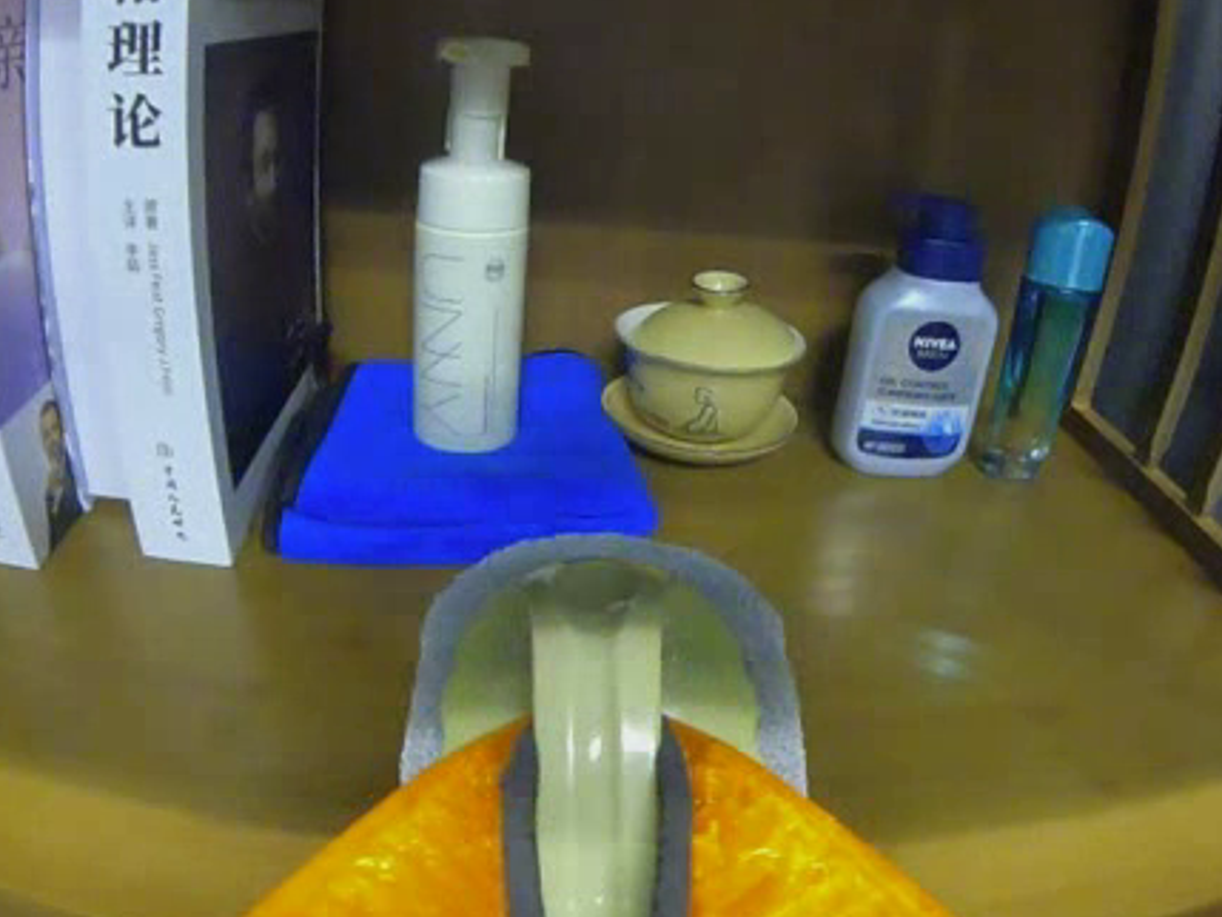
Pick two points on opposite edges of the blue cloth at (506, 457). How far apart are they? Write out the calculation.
True span ≈ 12.0 cm
Edges: (306, 471), (628, 450)
Span in the image = √((628 - 306)² + (471 - 450)²) = 323 px
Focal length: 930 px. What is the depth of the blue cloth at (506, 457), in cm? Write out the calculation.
Distance from the camera = focal length · true span / span in the image = 930 · 12.0 / 323 = 34.6 cm
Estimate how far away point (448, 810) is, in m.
0.104
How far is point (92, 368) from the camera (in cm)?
28.4
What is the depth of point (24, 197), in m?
0.254
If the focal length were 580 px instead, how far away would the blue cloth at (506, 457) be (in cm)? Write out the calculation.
Distance from the camera = focal length · true span / span in the image = 580 · 12.0 / 323 = 21.5 cm
